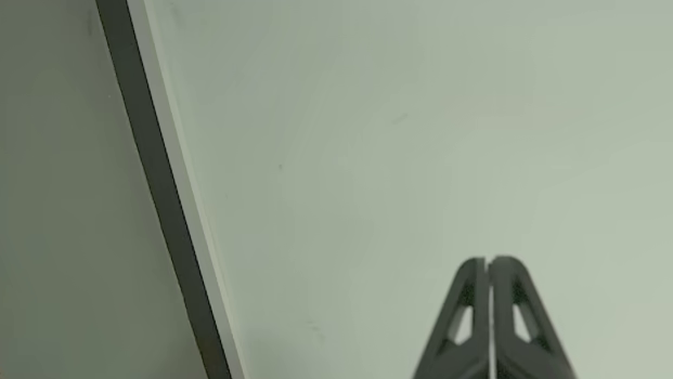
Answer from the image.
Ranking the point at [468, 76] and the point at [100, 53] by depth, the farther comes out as the point at [100, 53].
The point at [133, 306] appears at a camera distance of 81.4 cm.
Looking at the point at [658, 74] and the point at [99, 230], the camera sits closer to the point at [658, 74].
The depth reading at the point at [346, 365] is 90.3 cm.
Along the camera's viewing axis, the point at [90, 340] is 74.0 cm out.
